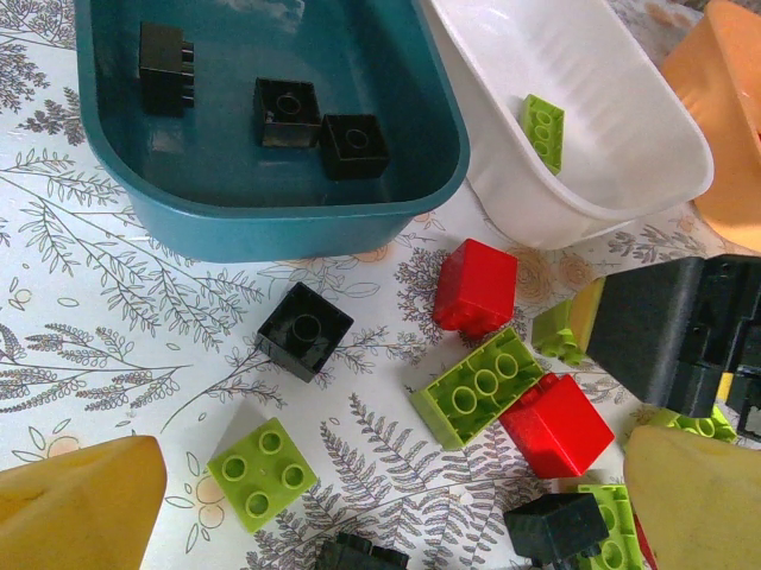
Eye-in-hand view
Turn this picture through a full turn: is the red lego at column 553, row 424 then on the right or left of it?
right

Sorting the red lego at column 553, row 424 and the lime brick at column 263, row 472 by pixel x in ascending order, which comes first, the red lego at column 553, row 424 or the lime brick at column 263, row 472?
the lime brick

Would the left arm have the shorter reach to the lime brick at column 263, row 472, if arms stood at the photo's left and right edges?
yes

